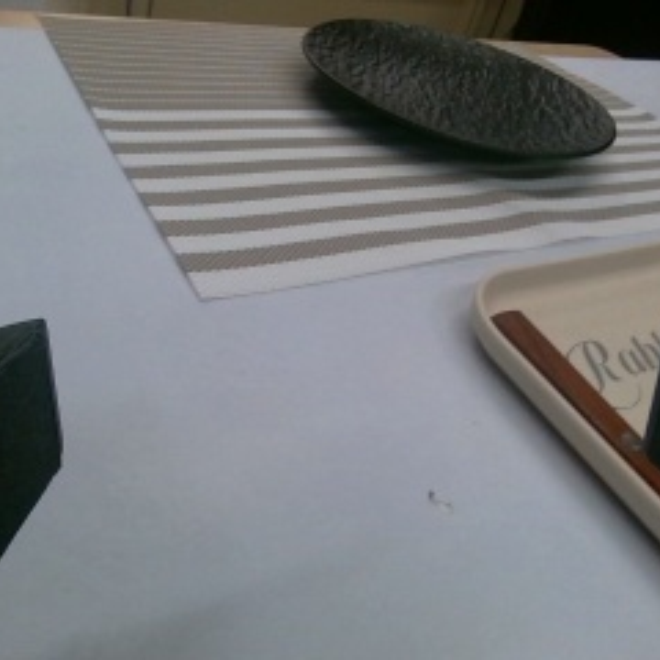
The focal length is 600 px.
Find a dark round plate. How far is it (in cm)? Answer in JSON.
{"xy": [466, 89], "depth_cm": 41.9}
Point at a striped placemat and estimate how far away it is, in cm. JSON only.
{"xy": [298, 193], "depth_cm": 28.0}
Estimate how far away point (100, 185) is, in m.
0.252
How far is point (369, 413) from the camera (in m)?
0.189
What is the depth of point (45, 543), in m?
0.140
